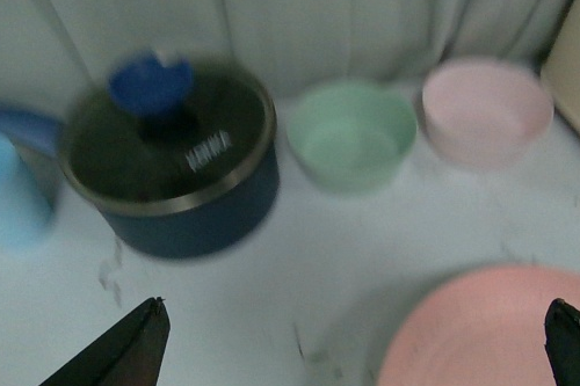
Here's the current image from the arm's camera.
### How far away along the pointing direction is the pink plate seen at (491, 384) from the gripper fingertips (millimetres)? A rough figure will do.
133 mm

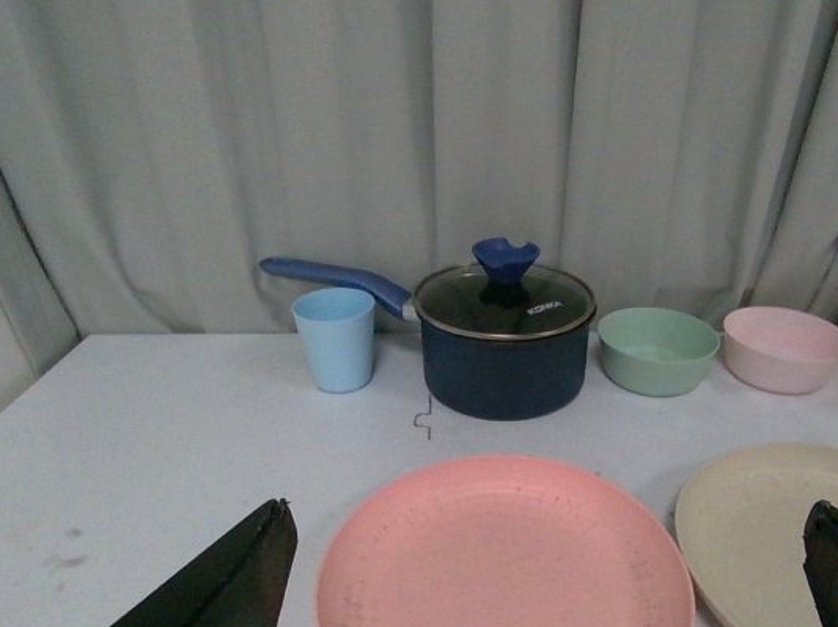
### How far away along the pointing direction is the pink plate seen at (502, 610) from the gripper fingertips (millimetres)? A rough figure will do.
190 mm

